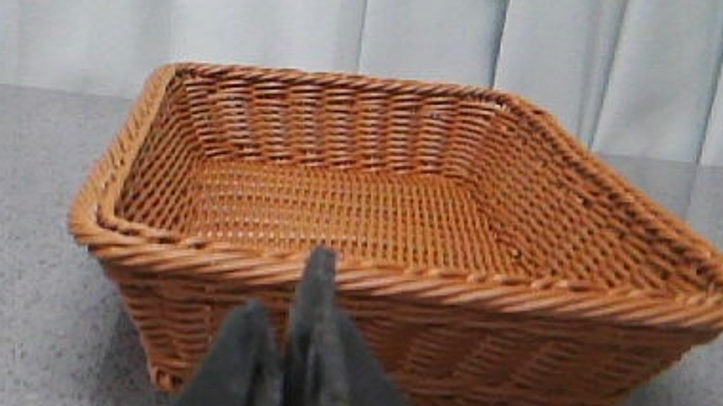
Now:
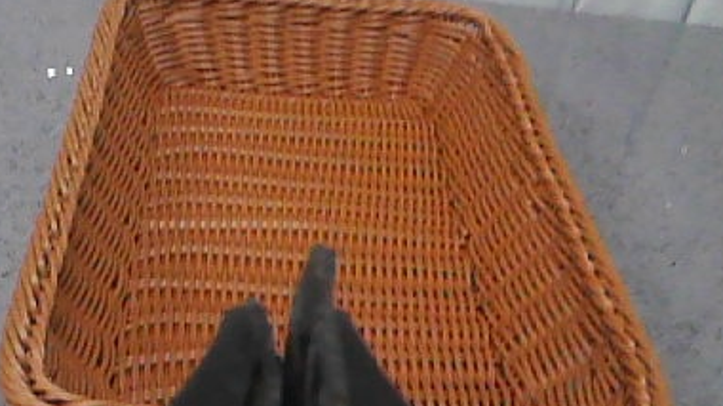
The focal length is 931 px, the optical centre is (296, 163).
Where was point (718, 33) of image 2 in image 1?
out of view
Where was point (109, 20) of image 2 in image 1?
[159, 79]
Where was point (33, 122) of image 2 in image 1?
[77, 181]
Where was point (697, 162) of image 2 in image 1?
out of view
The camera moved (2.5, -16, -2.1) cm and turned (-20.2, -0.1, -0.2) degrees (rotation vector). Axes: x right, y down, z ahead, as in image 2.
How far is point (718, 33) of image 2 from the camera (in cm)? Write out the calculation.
Same point in image 1: out of view, so can't triangulate
Depth ≈ 76.8 cm
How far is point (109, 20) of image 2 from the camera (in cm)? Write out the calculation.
Same point in image 1: (159, 79)
Lens distortion: small
Without the rotation = (159, 79) rotated by (20.2, 0.1, 0.2) degrees = (148, -279)
Parallax in y = -279 − 20 = -299 px
Pixels from centre = -279 − 163 = -442 px
Depth = (focal length × move down − pixels from centre × move ahead) / parallax = (931 × (-16) − (-442) × (-2.1)) / (-299) = (-14896 − 928.2) / (-299) = -15824.2 / (-299) = 52.9 cm
